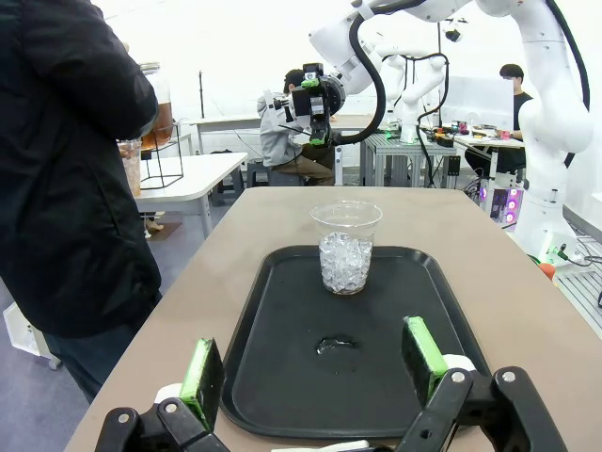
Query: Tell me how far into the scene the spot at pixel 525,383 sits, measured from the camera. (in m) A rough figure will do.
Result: 0.08 meters, roughly.
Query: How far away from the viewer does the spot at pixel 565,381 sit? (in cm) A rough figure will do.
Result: It's 26 centimeters away.
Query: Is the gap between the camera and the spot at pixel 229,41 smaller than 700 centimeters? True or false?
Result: True.
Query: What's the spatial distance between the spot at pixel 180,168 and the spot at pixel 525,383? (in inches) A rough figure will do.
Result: The distance is about 45 inches.
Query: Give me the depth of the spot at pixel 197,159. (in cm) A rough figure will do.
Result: I'd estimate 128 centimeters.
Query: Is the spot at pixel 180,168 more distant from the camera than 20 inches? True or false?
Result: True.
